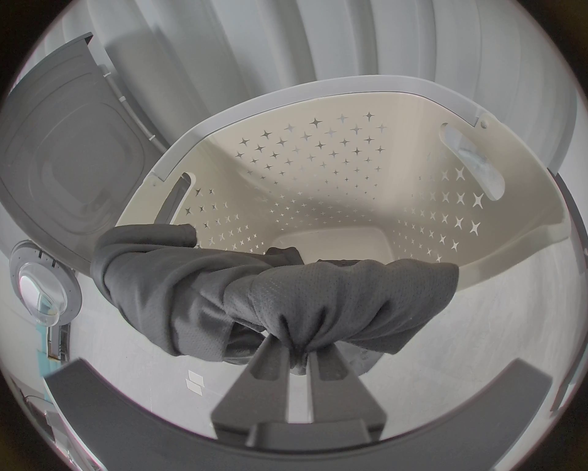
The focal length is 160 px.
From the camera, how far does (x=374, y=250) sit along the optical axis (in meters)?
0.372

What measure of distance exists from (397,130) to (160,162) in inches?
13.23

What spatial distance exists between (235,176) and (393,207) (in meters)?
0.319

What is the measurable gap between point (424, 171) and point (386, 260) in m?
0.229

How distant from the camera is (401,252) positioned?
0.304m

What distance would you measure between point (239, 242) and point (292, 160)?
19.9cm

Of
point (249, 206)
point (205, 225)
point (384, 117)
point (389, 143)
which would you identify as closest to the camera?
point (384, 117)

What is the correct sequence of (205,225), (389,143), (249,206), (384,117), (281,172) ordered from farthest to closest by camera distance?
(249,206)
(281,172)
(205,225)
(389,143)
(384,117)

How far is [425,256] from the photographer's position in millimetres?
211

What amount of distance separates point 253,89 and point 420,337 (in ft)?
2.606

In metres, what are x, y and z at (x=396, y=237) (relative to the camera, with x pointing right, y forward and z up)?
(0.230, 0.321, -0.006)

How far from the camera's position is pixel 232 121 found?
0.204m

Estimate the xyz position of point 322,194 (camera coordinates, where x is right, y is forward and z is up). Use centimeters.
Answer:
(5.8, 31.8, 8.3)

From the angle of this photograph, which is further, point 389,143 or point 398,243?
point 398,243

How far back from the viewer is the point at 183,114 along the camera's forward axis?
39.3 centimetres

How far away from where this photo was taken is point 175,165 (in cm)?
18.5

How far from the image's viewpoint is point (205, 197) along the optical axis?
239 millimetres

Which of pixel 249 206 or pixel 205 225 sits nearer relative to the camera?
pixel 205 225

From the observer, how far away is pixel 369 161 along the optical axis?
0.766 feet

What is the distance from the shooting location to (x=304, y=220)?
1.339ft

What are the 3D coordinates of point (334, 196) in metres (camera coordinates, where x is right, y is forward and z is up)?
(0.084, 0.318, 0.079)

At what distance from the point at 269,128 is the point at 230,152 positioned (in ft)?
0.273

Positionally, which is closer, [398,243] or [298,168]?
[298,168]
